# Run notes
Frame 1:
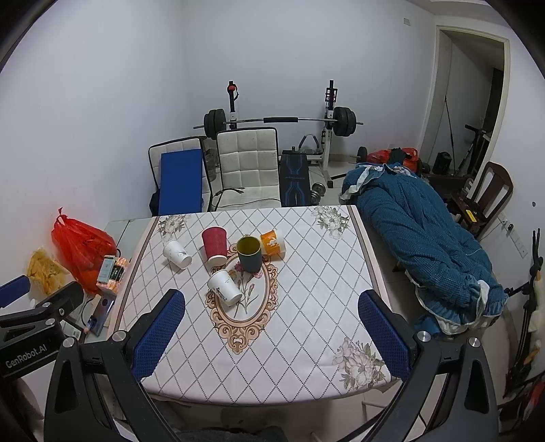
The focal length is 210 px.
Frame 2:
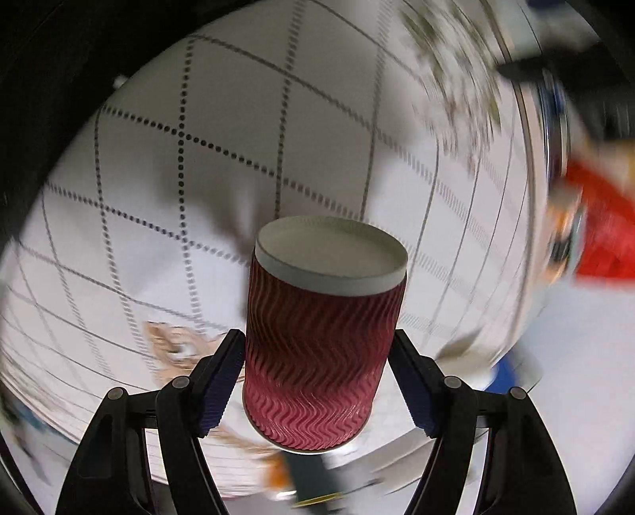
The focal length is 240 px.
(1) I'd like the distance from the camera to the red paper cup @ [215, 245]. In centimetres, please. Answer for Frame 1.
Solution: 63.7cm.
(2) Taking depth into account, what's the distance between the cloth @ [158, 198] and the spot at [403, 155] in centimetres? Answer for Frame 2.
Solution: 16.9cm.
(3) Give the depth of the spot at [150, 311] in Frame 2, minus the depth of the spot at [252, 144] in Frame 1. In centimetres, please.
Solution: -110.9cm.
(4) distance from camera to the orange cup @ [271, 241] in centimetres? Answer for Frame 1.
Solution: 63.5cm.
